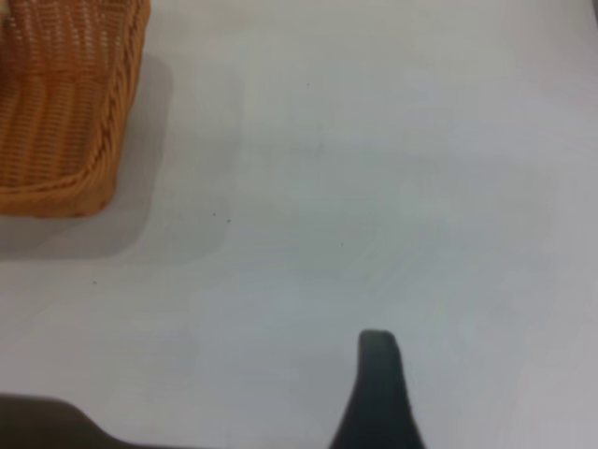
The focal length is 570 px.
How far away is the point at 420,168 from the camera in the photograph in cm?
48.3

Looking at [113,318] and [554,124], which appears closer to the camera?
[113,318]

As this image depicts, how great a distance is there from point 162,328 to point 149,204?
103mm

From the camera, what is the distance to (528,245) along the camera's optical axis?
45.9cm

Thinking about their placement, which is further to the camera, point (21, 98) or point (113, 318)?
point (21, 98)

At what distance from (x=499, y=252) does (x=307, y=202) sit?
15.8 cm

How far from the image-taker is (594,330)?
1.423 feet

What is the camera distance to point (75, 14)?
0.46 meters

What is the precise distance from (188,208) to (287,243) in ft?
0.28

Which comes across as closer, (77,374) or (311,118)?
(77,374)

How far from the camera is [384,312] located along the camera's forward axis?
0.43 metres

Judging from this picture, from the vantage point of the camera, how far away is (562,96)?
524mm

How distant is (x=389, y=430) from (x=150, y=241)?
14.79 inches

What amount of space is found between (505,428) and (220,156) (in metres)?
0.30

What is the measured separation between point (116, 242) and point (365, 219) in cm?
19.7

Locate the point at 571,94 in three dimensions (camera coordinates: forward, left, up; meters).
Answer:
(0.525, -0.254, 0.123)

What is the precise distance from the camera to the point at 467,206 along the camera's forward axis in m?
0.47

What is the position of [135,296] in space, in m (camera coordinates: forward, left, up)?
(0.422, 0.118, -0.050)

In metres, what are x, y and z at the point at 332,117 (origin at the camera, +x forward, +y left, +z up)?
(0.500, -0.034, 0.098)

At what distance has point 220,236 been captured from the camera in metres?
0.45

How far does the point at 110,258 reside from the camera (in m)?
0.43
